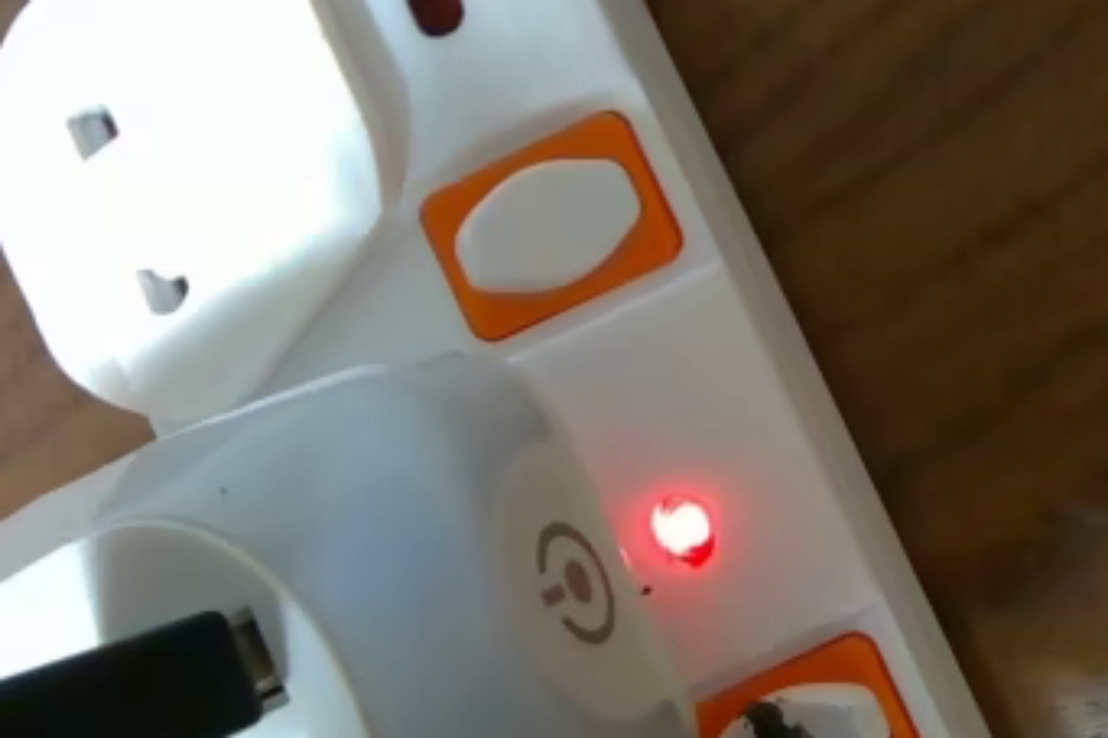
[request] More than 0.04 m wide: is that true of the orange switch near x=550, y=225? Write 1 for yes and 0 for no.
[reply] 0
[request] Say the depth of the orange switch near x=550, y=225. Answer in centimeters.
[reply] Its depth is about 10.3 cm.
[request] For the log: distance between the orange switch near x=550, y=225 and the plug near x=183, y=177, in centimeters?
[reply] Looks like 3.9 cm.
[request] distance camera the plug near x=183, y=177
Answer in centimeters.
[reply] 10.7 cm.
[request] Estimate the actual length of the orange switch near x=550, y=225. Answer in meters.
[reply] close to 0.023 m
